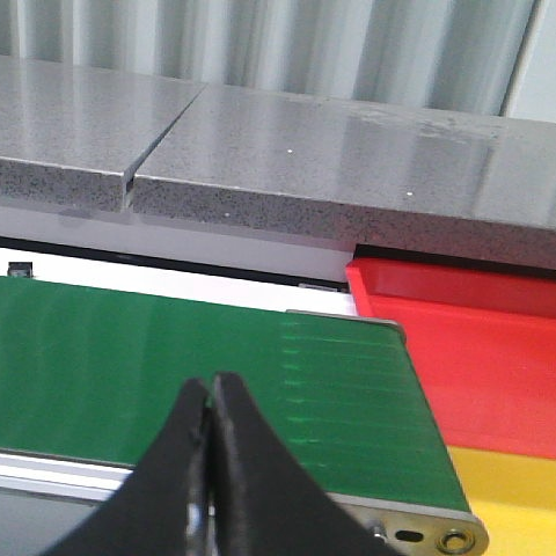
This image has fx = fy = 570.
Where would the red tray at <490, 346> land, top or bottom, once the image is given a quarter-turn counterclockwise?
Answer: top
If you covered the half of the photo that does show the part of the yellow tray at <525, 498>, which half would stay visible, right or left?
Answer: left
